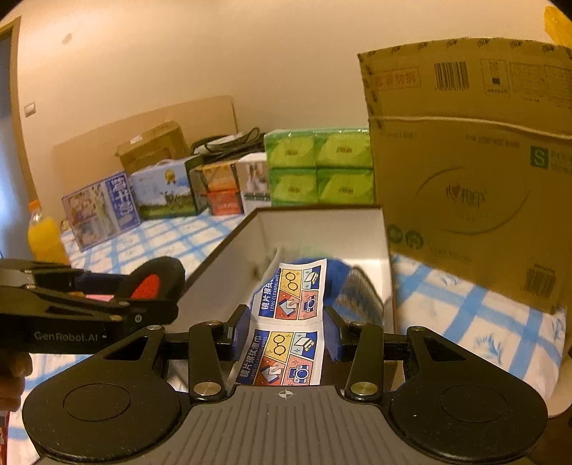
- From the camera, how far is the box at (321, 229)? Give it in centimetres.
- 50.9cm
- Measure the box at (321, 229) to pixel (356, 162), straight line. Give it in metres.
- 0.159m
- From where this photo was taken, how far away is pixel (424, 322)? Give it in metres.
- 0.343m
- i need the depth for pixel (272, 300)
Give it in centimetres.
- 15.6cm
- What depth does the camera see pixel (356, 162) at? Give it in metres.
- 0.518m
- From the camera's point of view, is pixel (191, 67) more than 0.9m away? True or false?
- true
